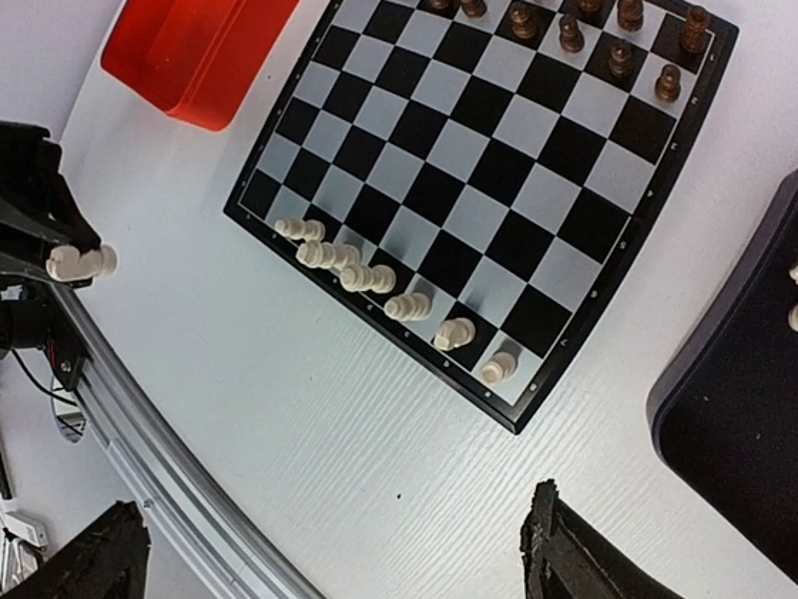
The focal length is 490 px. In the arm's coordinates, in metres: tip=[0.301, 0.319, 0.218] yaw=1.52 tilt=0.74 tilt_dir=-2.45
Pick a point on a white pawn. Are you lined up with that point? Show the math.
White pawn: pixel (456, 333)
Where the gripper would land if lowered straight down: (519, 389)
Error right in the image ≈ -0.029 m
Error up in the image ≈ 0.035 m
Image right, in the arm's axes = (cos(yaw), sin(yaw)) = (cos(1.52), sin(1.52)) = (0.051, 0.999)
Image up, in the arm's axes = (-sin(yaw), cos(yaw)) = (-0.999, 0.051)
Move = error right · image right + error up · image up = -0.029 · (0.051, 0.999) + 0.035 · (-0.999, 0.051) = (-0.036, -0.027) m
New position = tip + move = (0.301, 0.319) + (-0.036, -0.027) = (0.265, 0.292) m
Length of the move = √((-0.036)² + (-0.027)²) = 0.045 m
Lined up (within 0.02 m)? 0.045 ≥ 0.02, so no
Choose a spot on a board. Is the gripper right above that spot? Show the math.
Board: pixel (485, 161)
Where the gripper would land if lowered straight down: (519, 389)
Error right in the image ≈ -0.015 m
Error up in the image ≈ 0.135 m
Image right, in the arm's axes = (cos(yaw), sin(yaw)) = (cos(1.52), sin(1.52)) = (0.051, 0.999)
Image up, in the arm's axes = (-sin(yaw), cos(yaw)) = (-0.999, 0.051)
Move = error right · image right + error up · image up = -0.015 · (0.051, 0.999) + 0.135 · (-0.999, 0.051) = (-0.136, -0.008) m
New position = tip + move = (0.301, 0.319) + (-0.136, -0.008) = (0.165, 0.311) m
Length of the move = √((-0.136)² + (-0.008)²) = 0.136 m
Lined up (within 0.02 m)? 0.136 ≥ 0.02, so no
